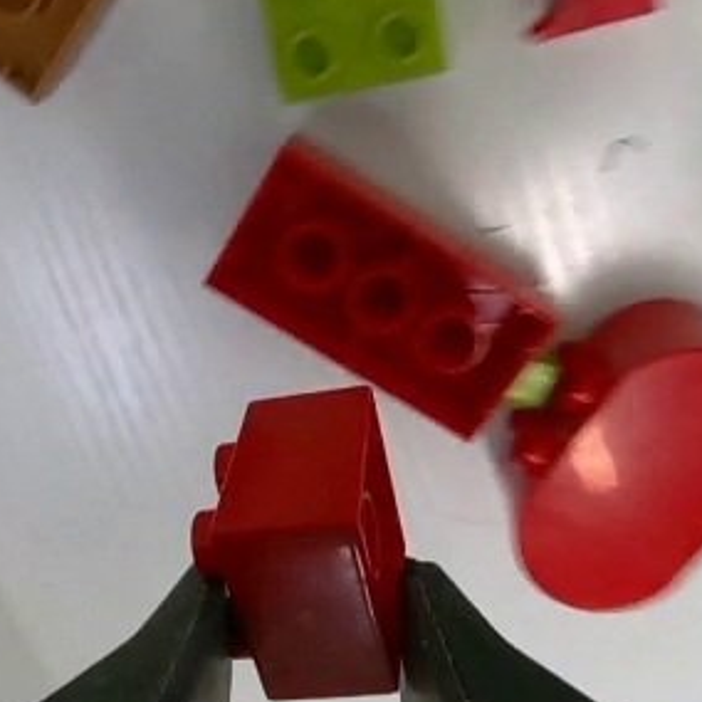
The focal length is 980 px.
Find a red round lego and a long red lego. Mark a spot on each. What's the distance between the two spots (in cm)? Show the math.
Red round lego: pixel (671, 423), depth ≈ 18.7 cm
Long red lego: pixel (329, 260), depth ≈ 19.0 cm
Difference in the image plane ≈ 7.3 cm
Depth difference = 19.0 − 18.7 = 0.3 cm
Distance = √(difference in the image plane² + depth difference²) = √(7.3² + 0.3²) = 7.3 cm
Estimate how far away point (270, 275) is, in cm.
19.2
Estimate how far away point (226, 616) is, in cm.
12.5
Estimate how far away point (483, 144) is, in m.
0.196
